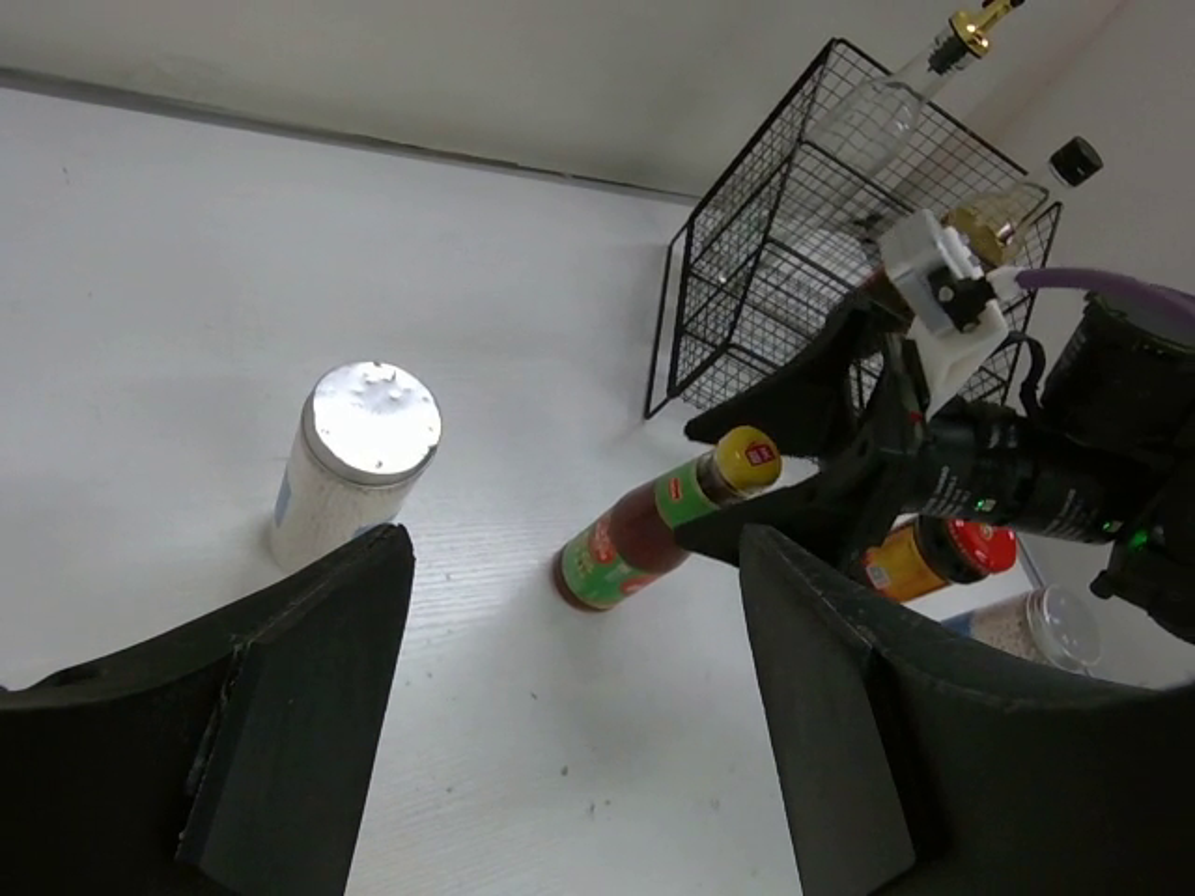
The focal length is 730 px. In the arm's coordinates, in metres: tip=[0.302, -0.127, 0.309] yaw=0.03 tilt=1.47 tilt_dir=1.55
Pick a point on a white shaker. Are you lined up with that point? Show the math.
White shaker: pixel (366, 437)
Going straight down, the gripper lands at: (329, 767)
Offset right in the picture ~ -0.029 m, after correcting for the viewing angle (in raw pixels, the point is right of the landing spot)
Offset up in the picture ~ 0.102 m
Picture right, in the arm's axes = (cos(yaw), sin(yaw)) = (cos(0.03), sin(0.03)) = (1.000, 0.030)
Picture up, in the arm's axes = (-sin(yaw), cos(yaw)) = (-0.030, 1.000)
Move = offset right * picture right + offset up * picture up = -0.029 * (1.000, 0.030) + 0.102 * (-0.030, 1.000) = (-0.032, 0.101) m
Target = tip + move = (0.302, -0.127) + (-0.032, 0.101) = (0.270, -0.026) m
Length of the move = sqrt((-0.032)**2 + 0.101**2) = 0.106 m
Lined up (within 0.02 m)? 0.106 >= 0.02, so no
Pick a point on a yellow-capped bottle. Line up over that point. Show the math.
Yellow-capped bottle: pixel (628, 549)
Going straight down, the gripper lands at: (329, 767)
Offset right in the picture ~ 0.129 m
Offset up in the picture ~ 0.113 m
Picture right, in the arm's axes = (cos(yaw), sin(yaw)) = (cos(0.03), sin(0.03)) = (1.000, 0.030)
Picture up, in the arm's axes = (-sin(yaw), cos(yaw)) = (-0.030, 1.000)
Move = offset right * picture right + offset up * picture up = 0.129 * (1.000, 0.030) + 0.113 * (-0.030, 1.000) = (0.126, 0.117) m
Target = tip + move = (0.302, -0.127) + (0.126, 0.117) = (0.428, -0.010) m
Length of the move = sqrt(0.126**2 + 0.117**2) = 0.172 m
Lined up to begin with (within 0.02 m)? 0.172 >= 0.02, so no
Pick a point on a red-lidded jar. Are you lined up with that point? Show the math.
Red-lidded jar: pixel (927, 555)
Going straight down, the gripper lands at: (329, 767)
Offset right in the picture ~ 0.373 m
Offset up in the picture ~ 0.156 m
Picture right, in the arm's axes = (cos(yaw), sin(yaw)) = (cos(0.03), sin(0.03)) = (1.000, 0.030)
Picture up, in the arm's axes = (-sin(yaw), cos(yaw)) = (-0.030, 1.000)
Move = offset right * picture right + offset up * picture up = 0.373 * (1.000, 0.030) + 0.156 * (-0.030, 1.000) = (0.368, 0.167) m
Target = tip + move = (0.302, -0.127) + (0.368, 0.167) = (0.670, 0.040) m
Length of the move = sqrt(0.368**2 + 0.167**2) = 0.404 m
Lined up (within 0.02 m)? 0.404 >= 0.02, so no
